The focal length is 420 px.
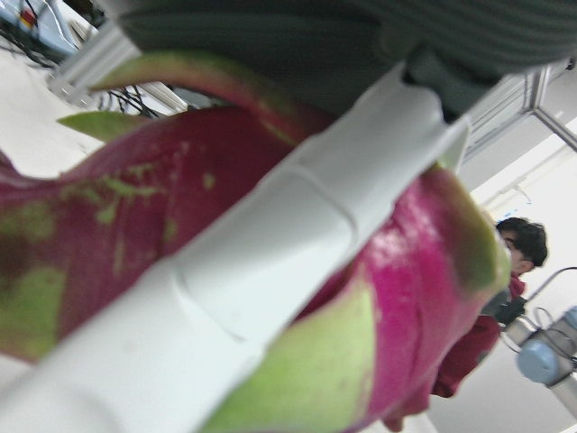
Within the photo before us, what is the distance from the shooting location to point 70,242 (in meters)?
0.08

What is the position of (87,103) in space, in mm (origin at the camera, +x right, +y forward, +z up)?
(-311, 639, 171)

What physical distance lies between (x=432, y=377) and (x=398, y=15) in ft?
0.29

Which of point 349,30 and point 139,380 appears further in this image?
point 349,30

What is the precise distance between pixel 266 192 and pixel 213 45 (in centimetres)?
4.5

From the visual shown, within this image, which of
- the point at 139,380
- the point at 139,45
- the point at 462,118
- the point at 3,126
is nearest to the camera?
the point at 139,380

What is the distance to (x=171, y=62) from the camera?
9.6 cm

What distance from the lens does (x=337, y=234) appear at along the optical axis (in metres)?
0.06

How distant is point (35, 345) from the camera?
8.0 centimetres

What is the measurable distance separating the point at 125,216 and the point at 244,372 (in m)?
0.04

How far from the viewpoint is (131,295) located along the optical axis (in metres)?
0.06

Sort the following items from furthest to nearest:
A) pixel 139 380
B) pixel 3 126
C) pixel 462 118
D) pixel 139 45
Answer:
1. pixel 3 126
2. pixel 139 45
3. pixel 462 118
4. pixel 139 380

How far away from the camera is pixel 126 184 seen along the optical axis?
0.08m

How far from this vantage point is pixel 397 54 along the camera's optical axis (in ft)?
0.26

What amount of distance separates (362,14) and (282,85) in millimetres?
28

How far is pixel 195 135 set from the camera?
8.2cm

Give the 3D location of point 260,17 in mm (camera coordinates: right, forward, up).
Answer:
(-6, 85, 40)

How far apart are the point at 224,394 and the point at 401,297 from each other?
3.9 cm

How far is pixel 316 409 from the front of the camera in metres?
0.07

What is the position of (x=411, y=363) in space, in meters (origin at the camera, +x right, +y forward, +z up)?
(0.025, 0.085, -0.030)

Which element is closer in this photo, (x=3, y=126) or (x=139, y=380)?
(x=139, y=380)

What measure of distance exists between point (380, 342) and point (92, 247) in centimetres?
5.7

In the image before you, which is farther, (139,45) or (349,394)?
(139,45)
